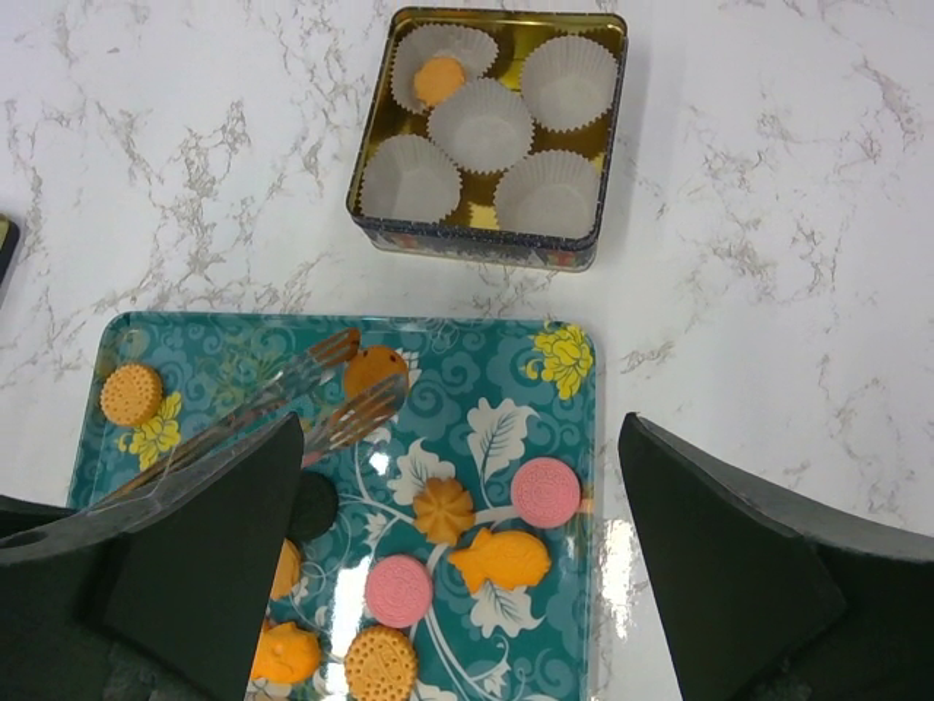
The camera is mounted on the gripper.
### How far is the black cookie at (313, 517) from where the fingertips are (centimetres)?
That's about 26.8 centimetres.

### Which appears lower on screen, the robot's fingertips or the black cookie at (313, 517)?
The black cookie at (313, 517) is lower in the image.

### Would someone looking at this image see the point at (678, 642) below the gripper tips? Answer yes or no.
Yes.

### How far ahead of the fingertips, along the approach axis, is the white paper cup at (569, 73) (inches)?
About 13.6 inches.

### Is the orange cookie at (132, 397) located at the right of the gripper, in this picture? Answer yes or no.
No

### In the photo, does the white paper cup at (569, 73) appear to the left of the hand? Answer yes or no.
No

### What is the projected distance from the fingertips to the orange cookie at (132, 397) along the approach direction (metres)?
Roughly 0.171 metres.

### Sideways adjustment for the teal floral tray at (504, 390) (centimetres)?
About 3.0 centimetres to the right.

